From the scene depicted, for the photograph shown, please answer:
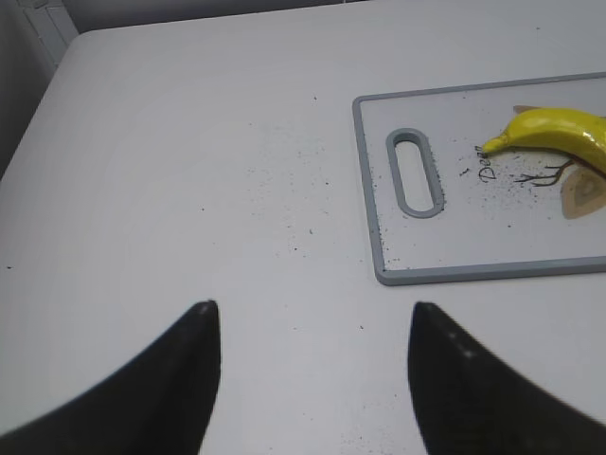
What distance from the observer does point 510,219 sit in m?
0.39

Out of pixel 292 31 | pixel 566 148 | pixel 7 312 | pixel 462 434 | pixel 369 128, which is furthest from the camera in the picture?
pixel 292 31

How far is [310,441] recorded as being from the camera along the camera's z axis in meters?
0.31

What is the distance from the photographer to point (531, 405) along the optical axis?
74 mm

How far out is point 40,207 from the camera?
18.16 inches

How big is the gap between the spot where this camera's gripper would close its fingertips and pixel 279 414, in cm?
22.7

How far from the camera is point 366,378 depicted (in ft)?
1.08

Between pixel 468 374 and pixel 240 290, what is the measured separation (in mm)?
300

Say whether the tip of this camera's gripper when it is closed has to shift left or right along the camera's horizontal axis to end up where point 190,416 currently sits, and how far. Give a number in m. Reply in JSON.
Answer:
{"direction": "left", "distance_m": 0.027}

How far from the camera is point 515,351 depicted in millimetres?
330

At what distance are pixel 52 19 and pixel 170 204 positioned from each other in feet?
1.26

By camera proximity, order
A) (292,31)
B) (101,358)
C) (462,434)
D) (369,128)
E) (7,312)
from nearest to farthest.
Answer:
(462,434) → (101,358) → (7,312) → (369,128) → (292,31)

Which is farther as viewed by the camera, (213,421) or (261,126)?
(261,126)

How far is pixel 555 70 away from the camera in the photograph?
20.05 inches

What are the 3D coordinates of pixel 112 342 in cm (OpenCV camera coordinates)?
(-15.1, 10.0, 36.5)

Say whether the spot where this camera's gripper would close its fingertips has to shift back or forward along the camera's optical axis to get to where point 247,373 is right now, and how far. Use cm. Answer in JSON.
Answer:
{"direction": "forward", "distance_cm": 21.9}

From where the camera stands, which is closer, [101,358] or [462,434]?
[462,434]

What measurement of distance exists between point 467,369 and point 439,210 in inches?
12.61

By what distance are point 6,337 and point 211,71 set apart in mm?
360

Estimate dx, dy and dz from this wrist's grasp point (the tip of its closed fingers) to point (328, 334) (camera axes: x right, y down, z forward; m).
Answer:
(0.015, 0.059, 0.231)

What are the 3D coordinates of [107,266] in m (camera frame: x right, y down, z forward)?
(-0.174, 0.047, 0.410)

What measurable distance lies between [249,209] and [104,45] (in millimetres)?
371

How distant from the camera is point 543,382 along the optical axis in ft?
0.27

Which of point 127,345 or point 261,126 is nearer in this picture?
point 127,345

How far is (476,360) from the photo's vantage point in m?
0.09

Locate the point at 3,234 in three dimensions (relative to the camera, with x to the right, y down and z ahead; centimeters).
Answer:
(-28.7, 2.0, 44.4)

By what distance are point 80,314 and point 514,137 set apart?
1.326 ft
